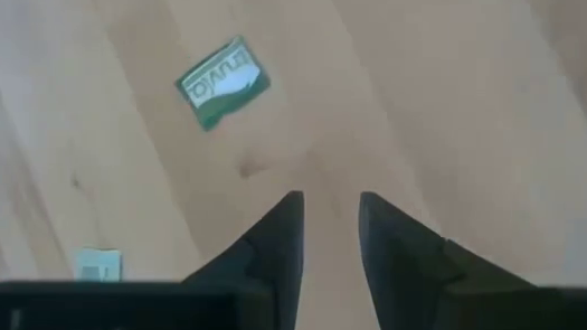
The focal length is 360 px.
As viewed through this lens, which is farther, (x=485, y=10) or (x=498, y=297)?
(x=485, y=10)

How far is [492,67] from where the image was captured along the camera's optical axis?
0.194 metres

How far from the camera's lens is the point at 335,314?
8.48 inches

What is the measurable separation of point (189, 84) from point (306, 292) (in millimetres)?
146

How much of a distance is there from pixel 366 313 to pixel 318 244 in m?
0.048

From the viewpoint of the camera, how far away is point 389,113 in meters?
0.205

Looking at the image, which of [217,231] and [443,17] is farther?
[217,231]

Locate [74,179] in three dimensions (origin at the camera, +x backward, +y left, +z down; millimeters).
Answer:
(-245, 148, 10)

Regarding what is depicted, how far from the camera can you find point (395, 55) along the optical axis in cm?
20.4

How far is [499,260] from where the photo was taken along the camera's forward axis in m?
0.197

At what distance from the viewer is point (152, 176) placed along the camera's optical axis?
0.234 meters

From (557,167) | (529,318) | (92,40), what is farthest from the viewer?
(92,40)

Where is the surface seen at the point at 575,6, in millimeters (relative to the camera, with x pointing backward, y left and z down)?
(-185, -149, -84)

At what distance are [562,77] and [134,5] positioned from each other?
25.7 cm

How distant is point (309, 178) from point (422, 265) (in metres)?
0.151

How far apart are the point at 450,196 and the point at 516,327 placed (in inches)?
6.69

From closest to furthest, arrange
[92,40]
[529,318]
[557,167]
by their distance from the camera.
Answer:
[529,318] → [557,167] → [92,40]

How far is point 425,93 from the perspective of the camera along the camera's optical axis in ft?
0.660

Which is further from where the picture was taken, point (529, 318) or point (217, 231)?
point (217, 231)

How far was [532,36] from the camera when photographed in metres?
0.190

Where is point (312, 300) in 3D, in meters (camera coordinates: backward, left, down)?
(-0.218, -0.011, 0.080)

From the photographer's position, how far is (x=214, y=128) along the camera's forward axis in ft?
0.739

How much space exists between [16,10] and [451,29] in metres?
0.289
